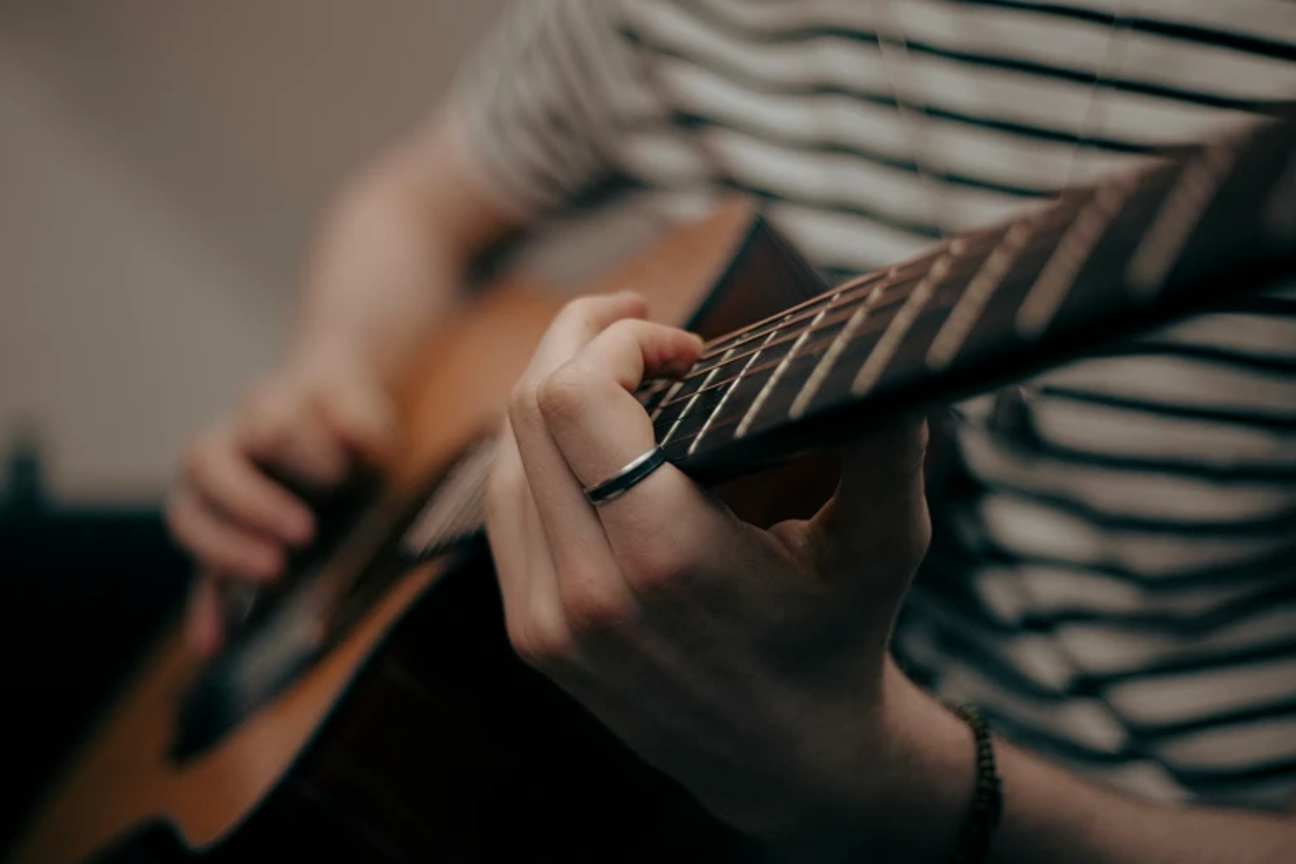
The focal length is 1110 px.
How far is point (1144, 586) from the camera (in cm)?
41.1
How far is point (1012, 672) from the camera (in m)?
0.447
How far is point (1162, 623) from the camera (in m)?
0.414
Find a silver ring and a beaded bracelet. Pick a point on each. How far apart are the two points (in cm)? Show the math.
Silver ring: at (626, 477), depth ~ 27.2 cm
Beaded bracelet: at (984, 793), depth ~ 32.9 cm
Offset across the image ~ 14.3 cm
Depth offset = 32.9 - 27.2 = 5.7 cm
Distance = sqrt(offset across the image**2 + depth offset**2) = sqrt(14.3**2 + 5.7**2) = 15.4 cm
